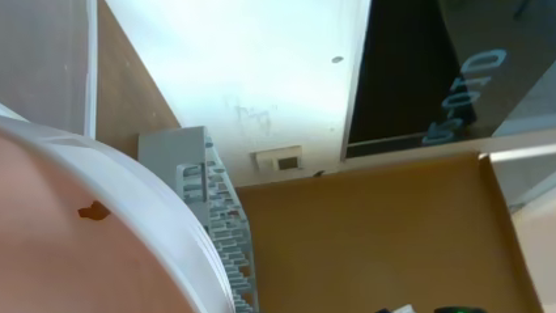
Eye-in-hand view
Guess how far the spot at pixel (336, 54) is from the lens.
Around 78.1 cm.

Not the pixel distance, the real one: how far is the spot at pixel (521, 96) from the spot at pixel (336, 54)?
approx 54.6 cm

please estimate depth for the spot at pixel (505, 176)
150.9 cm.

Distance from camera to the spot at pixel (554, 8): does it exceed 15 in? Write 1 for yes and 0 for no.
1

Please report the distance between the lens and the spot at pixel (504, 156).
I'd say 132.6 cm.

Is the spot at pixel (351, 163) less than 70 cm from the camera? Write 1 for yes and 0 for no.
0

